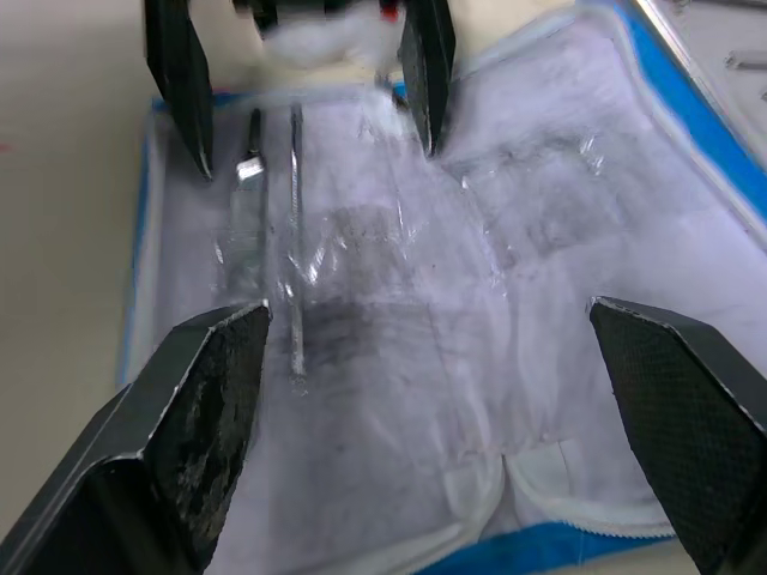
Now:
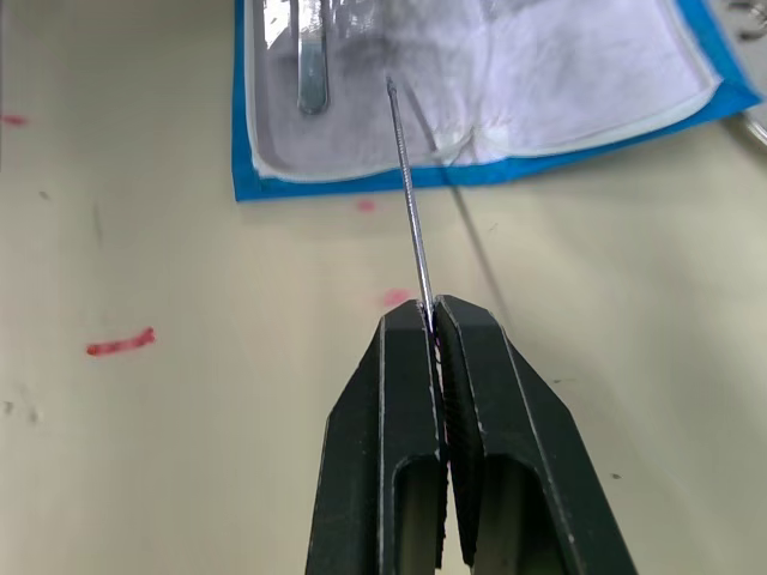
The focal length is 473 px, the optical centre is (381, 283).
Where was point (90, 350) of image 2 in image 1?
out of view
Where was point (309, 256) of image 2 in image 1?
out of view
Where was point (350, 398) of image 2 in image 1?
on the gripper
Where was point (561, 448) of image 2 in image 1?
on the gripper
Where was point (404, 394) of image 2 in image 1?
on the gripper
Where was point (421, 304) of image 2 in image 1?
on the gripper
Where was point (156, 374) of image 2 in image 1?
out of view
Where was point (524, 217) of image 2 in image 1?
out of view
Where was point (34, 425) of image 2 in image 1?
out of view
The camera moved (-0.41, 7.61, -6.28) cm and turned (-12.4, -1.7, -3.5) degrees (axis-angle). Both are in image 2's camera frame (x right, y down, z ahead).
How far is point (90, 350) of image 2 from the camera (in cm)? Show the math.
Same point in image 1: out of view, so can't triangulate
Estimated depth ≈ 13.9 cm
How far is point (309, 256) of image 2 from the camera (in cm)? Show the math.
Same point in image 1: out of view, so can't triangulate
Estimated depth ≈ 15.2 cm
